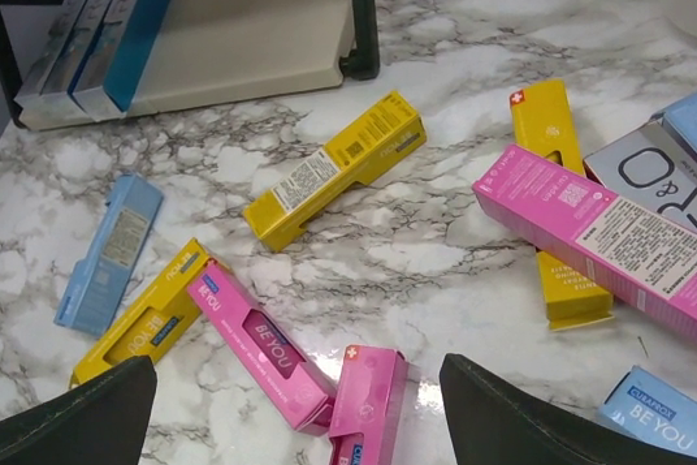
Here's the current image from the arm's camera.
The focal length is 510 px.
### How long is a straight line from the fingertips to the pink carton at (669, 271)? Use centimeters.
about 20.6 cm

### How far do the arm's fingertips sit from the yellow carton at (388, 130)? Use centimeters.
about 29.4 cm

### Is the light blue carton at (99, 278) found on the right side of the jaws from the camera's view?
nope

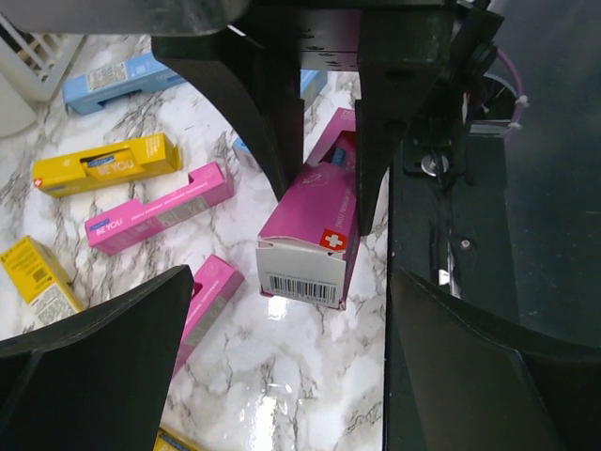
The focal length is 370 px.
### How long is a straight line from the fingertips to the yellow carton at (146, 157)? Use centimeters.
about 34.4 cm

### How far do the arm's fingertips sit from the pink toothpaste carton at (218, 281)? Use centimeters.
about 22.4 cm

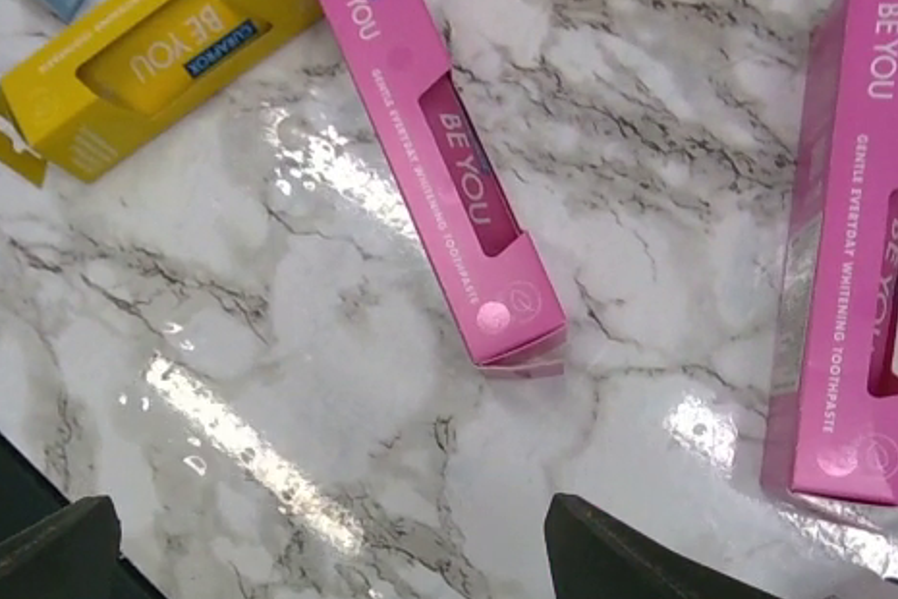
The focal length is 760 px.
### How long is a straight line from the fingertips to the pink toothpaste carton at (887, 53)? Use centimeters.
about 21.7 cm

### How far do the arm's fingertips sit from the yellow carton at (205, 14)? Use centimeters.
about 22.4 cm

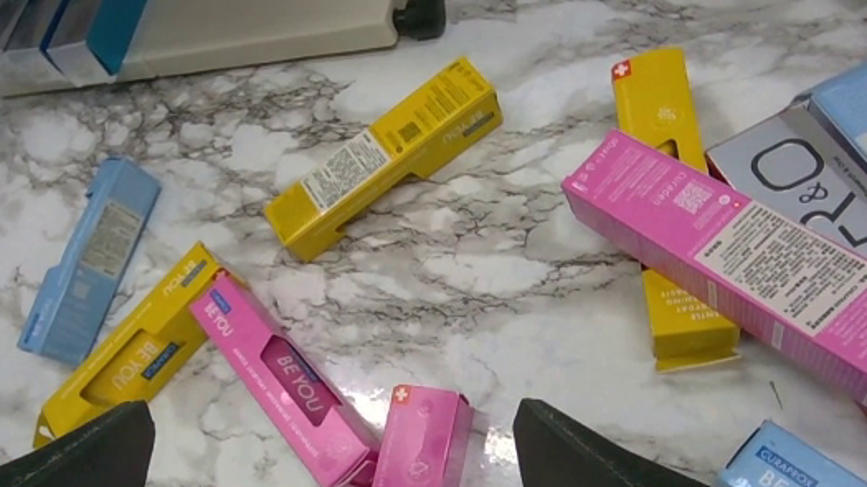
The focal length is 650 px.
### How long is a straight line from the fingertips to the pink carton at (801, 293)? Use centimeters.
about 20.3 cm

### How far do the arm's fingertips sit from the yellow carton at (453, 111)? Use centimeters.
about 28.8 cm

